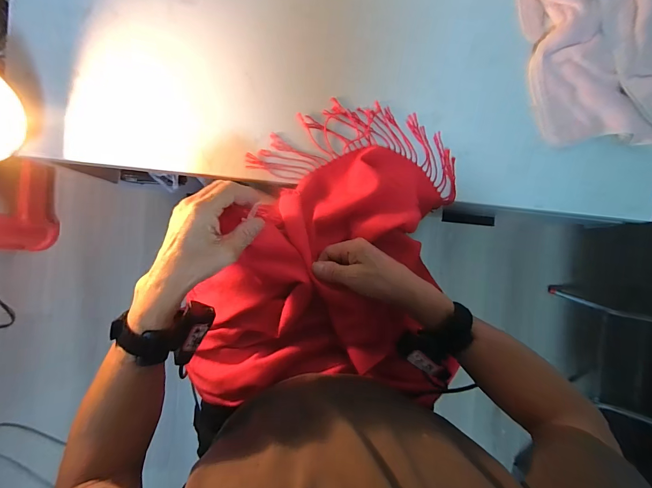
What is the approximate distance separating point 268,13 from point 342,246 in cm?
34.1

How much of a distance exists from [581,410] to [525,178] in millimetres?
351

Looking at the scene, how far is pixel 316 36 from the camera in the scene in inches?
18.46

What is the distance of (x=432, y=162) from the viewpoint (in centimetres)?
50.5

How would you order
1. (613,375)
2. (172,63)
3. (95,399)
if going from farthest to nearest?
1. (613,375)
2. (172,63)
3. (95,399)

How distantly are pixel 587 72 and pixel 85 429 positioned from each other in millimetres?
782

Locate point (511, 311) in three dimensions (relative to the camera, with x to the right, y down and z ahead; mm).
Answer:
(567, 205, 1009)

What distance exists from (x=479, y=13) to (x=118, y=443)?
0.72m

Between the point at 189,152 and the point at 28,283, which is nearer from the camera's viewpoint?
the point at 189,152

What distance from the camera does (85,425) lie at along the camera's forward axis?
1.013 ft

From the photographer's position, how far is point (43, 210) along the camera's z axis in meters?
0.77

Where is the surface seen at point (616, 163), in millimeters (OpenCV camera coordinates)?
(466, -129, 529)

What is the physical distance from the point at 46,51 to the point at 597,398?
4.854 feet

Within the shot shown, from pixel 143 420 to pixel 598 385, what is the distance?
1.20 m

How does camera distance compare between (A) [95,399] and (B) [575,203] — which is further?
(B) [575,203]

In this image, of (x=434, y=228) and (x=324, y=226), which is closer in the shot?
(x=324, y=226)

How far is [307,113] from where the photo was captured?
0.47 meters

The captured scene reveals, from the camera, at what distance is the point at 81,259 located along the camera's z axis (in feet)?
2.77

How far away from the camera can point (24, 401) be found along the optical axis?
2.660ft

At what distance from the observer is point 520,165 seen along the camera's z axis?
0.54 m

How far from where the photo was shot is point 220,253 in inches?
13.31

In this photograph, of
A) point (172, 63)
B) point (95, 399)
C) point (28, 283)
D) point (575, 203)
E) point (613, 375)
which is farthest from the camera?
point (613, 375)

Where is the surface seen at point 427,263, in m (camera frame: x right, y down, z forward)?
(0.289, 0.056, 0.943)
